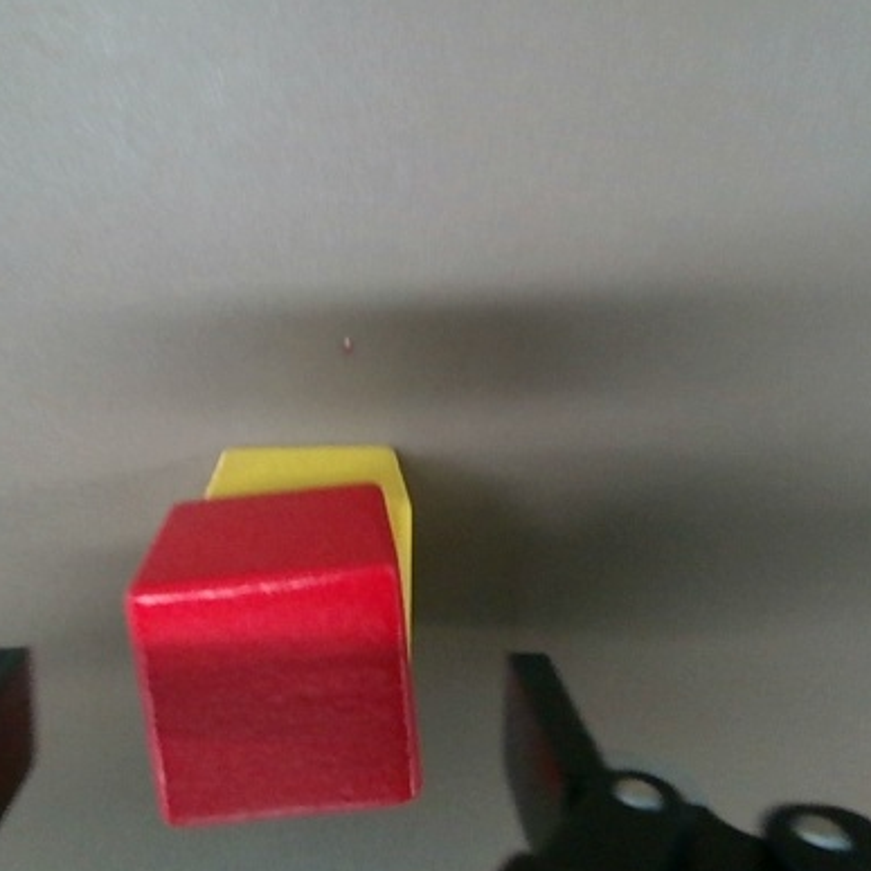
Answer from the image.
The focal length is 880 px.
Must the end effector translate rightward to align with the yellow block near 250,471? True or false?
false

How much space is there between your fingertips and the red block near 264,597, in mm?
~16 millimetres

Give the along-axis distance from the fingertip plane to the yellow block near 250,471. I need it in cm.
~8.4 centimetres

